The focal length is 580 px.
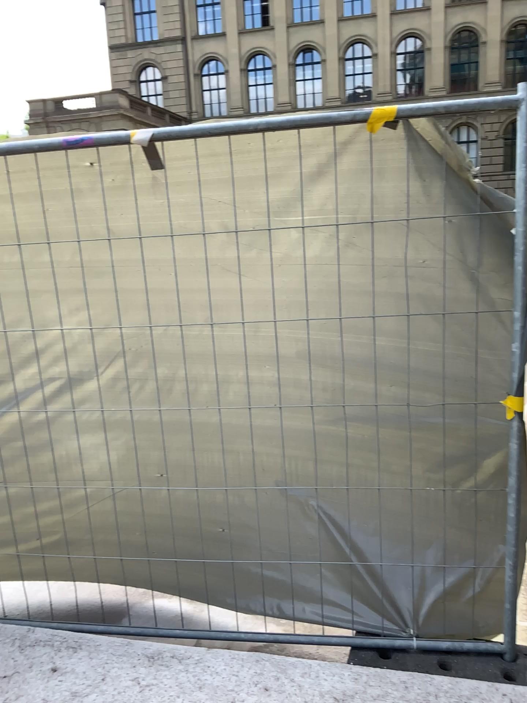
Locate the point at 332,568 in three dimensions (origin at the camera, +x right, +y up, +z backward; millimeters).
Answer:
(267, -865, -2311)

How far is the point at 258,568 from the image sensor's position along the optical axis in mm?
2379

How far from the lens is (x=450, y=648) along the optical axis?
2.06 meters

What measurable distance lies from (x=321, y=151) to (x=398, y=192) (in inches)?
10.7

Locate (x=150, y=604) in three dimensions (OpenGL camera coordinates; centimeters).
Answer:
(-48, -107, -245)

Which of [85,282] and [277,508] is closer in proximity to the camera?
[85,282]

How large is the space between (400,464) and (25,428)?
1619 mm

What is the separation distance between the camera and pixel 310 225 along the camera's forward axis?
1960mm

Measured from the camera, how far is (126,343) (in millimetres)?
2361

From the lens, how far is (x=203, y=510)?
2559mm

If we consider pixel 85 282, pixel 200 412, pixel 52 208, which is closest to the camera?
pixel 52 208

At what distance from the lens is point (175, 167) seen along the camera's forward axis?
6.29ft

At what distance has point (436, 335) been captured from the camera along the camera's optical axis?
1.95 metres

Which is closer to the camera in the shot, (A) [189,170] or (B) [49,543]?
(A) [189,170]

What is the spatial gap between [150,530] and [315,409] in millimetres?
977

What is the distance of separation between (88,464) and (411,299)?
1.58 m

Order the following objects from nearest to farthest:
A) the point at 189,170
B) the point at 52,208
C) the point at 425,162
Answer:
1. the point at 425,162
2. the point at 189,170
3. the point at 52,208

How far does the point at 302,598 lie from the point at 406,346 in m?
1.12

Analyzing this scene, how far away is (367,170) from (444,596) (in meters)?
1.53

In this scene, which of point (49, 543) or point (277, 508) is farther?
point (49, 543)

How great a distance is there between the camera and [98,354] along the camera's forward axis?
7.90 ft

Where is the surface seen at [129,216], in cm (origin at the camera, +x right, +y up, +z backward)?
(-48, 47, -208)

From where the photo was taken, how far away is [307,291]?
2.08 m
